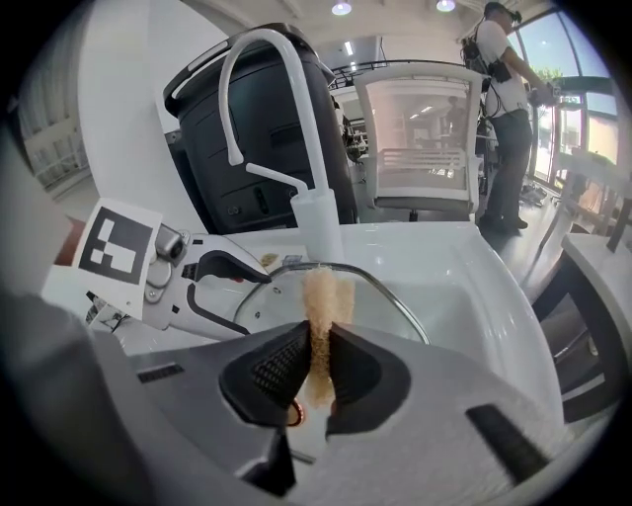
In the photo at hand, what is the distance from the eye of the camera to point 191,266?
13.0 cm

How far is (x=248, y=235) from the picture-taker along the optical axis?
0.346 m

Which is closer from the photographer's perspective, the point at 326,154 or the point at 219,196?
the point at 326,154

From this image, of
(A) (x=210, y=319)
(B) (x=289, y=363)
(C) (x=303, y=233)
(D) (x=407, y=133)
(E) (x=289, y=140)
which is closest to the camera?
(B) (x=289, y=363)

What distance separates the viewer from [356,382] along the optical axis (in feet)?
0.214

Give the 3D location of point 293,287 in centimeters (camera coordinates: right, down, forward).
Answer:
(-4.3, 6.8, 24.0)

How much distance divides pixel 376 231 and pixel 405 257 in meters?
0.064

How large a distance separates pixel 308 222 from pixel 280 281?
0.390 feet

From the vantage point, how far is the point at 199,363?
39mm

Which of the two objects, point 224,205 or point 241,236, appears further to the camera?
point 224,205

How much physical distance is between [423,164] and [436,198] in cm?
14.5

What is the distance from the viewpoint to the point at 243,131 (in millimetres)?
326

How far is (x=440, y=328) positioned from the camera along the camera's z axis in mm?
162

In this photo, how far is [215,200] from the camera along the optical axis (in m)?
0.448

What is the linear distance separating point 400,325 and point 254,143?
21.28 inches

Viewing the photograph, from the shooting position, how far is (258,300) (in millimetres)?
253

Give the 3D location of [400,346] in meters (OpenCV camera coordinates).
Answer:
(0.041, 0.050, 0.061)

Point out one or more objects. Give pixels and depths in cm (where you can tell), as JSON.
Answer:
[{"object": "glass pot lid", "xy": [375, 297]}, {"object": "tan sponge", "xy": [321, 307], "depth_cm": 9.5}]
